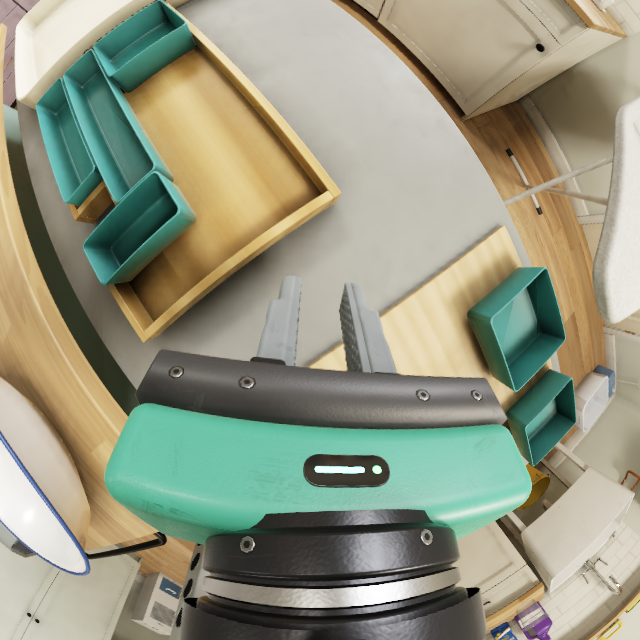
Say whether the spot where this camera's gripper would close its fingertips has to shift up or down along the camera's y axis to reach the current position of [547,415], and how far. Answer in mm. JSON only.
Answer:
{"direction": "down", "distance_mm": 160}

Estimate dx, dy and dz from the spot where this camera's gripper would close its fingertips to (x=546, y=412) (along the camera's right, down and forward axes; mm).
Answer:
(339, 154, 137)

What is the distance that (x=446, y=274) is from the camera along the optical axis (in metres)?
0.253

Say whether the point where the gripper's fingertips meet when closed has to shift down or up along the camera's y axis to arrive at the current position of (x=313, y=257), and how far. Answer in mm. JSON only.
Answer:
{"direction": "up", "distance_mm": 42}

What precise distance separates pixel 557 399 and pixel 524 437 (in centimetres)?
10.9

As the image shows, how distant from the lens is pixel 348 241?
9.77 inches

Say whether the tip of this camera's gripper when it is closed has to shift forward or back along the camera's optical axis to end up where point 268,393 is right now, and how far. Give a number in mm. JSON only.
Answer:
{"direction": "back", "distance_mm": 95}

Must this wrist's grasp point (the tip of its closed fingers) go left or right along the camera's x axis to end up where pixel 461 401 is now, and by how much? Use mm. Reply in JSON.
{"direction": "right", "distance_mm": 43}

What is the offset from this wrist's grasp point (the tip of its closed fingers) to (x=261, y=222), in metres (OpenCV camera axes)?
(-0.052, -0.071, 0.067)

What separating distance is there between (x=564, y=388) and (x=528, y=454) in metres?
0.104

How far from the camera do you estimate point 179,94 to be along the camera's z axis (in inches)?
7.71

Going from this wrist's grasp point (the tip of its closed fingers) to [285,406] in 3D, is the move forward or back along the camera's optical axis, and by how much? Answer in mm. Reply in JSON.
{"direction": "back", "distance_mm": 97}

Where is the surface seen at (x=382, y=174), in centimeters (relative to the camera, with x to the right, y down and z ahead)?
(6.1, -14.1, 23.9)

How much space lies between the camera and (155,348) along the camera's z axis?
251 millimetres

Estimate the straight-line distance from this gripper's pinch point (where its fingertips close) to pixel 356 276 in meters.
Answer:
0.100

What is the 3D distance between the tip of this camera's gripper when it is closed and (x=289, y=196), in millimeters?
118

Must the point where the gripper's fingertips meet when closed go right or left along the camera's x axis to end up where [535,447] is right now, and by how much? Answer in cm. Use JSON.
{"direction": "right", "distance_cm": 31.5}

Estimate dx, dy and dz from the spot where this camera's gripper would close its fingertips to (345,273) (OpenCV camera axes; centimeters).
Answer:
(2.3, -2.8, 8.9)

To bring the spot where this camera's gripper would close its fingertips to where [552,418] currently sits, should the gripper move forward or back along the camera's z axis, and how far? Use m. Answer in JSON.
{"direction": "forward", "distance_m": 0.138}

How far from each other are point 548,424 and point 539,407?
106 mm
